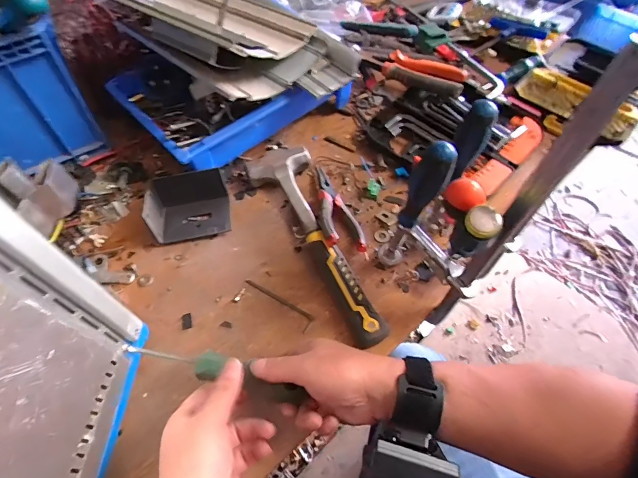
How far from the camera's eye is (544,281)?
1157mm

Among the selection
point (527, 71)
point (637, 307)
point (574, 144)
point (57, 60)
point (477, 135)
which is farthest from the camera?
point (637, 307)

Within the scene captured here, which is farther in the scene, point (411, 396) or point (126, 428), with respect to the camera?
point (126, 428)

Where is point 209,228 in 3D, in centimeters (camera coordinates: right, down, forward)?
(-14.4, -1.3, 49.9)

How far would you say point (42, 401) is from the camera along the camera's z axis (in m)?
0.28

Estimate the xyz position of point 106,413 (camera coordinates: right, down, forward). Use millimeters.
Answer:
(-196, 161, 349)

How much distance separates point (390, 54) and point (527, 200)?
1.467 feet

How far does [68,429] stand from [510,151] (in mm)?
602

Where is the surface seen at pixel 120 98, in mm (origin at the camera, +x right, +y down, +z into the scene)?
(-279, -197, 533)

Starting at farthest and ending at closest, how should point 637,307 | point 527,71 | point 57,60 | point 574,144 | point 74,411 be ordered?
1. point 637,307
2. point 527,71
3. point 57,60
4. point 74,411
5. point 574,144

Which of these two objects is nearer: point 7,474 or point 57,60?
point 7,474

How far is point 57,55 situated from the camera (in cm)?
46.8

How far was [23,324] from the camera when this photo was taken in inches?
10.24

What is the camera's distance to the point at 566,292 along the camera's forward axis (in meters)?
1.13

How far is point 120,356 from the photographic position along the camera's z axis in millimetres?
372

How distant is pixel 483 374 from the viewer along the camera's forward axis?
297 millimetres

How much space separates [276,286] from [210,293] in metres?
0.08

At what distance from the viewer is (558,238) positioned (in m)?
1.25

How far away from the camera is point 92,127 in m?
0.54

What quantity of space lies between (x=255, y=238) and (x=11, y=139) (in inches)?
13.55

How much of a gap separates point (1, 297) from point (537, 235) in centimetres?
137.1

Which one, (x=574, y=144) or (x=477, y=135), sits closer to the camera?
(x=574, y=144)

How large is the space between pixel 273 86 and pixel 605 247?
3.986ft
